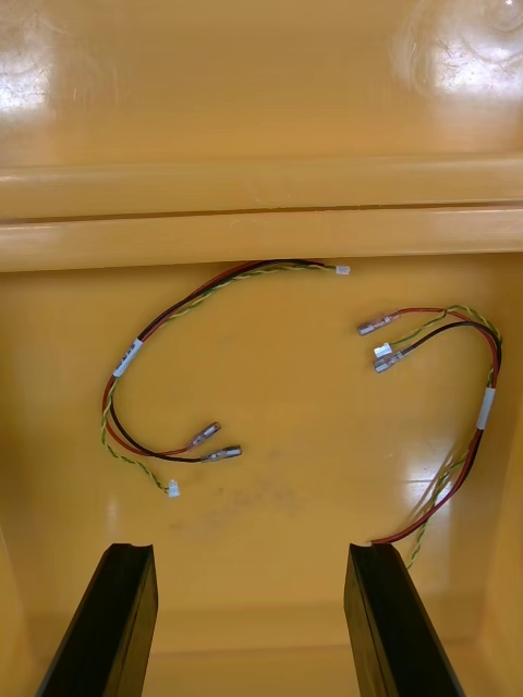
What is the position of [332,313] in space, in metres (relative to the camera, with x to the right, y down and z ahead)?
(0.040, -0.018, 0.216)

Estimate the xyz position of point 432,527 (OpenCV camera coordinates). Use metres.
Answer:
(0.110, 0.110, 0.261)

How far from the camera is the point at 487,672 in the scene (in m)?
0.28

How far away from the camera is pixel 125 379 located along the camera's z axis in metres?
0.22

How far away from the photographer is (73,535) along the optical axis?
0.25 metres

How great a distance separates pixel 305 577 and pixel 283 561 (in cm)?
2.0

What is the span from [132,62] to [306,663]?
14.11 inches

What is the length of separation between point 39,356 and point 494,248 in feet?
0.68

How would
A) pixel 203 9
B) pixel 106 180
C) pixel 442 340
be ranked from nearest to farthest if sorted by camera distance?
pixel 106 180 → pixel 203 9 → pixel 442 340

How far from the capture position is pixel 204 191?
136 mm

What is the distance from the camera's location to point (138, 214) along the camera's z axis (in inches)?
5.45

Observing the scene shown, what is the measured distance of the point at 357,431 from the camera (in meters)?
0.24

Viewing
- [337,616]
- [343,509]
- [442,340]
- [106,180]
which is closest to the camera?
[106,180]

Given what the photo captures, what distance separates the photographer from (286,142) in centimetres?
19.0

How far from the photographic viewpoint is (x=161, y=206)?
13.7 centimetres

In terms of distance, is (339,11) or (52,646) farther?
(52,646)

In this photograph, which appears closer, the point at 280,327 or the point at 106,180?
the point at 106,180

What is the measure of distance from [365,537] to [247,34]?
0.889 feet

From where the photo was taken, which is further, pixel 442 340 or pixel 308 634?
pixel 308 634

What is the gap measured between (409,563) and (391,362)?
14.0 cm

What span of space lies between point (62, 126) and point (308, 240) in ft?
0.41

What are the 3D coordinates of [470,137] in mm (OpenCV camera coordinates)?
(99, -95, 192)

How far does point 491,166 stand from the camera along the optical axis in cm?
13.6
